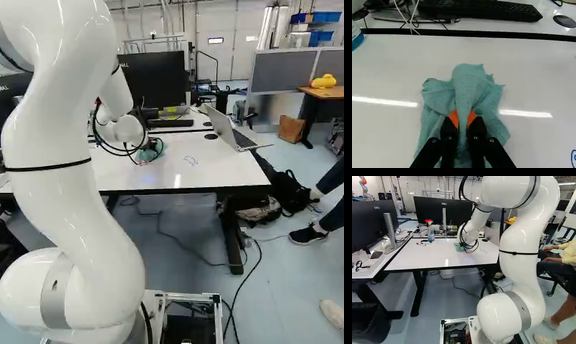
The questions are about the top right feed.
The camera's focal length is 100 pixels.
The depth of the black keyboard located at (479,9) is 0.404 metres.
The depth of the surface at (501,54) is 0.322 metres.
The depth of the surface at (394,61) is 0.298 metres.
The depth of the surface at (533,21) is 0.418 metres.
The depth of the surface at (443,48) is 0.333 metres.
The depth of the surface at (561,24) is 0.414 metres.
